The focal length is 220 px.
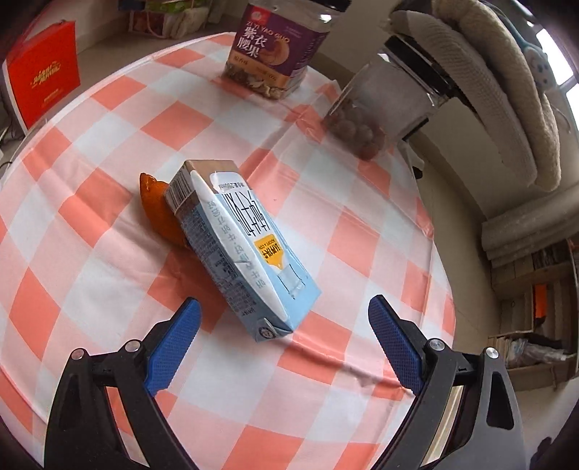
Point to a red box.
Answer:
(43, 83)

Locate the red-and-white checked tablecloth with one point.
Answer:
[109,203]

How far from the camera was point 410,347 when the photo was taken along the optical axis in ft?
0.22

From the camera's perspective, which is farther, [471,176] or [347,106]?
[471,176]

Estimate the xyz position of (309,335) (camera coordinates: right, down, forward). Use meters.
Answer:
(0.020, 0.079, 0.171)

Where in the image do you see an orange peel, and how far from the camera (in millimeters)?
(159, 213), 137 millimeters

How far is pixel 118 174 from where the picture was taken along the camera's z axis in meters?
0.15

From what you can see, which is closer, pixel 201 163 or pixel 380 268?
pixel 201 163

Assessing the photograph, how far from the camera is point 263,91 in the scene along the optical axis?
241 millimetres

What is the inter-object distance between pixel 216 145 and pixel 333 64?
1.06 metres

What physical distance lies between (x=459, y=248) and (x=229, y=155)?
115.6 centimetres

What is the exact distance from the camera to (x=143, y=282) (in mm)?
134

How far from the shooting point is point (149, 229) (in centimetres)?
14.7

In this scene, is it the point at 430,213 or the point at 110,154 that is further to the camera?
the point at 430,213

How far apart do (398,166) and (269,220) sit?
0.900 feet

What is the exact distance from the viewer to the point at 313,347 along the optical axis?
0.551 ft

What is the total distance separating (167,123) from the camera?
181mm

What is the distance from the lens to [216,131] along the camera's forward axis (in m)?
0.20

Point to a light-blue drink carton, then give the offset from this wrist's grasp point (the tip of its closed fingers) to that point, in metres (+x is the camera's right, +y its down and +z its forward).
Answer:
(242,250), offset (-0.022, -0.029, -0.014)

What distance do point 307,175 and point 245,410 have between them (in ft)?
0.73

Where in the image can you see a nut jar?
(279, 47)

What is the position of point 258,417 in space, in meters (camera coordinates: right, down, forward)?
(-0.021, 0.138, 0.132)
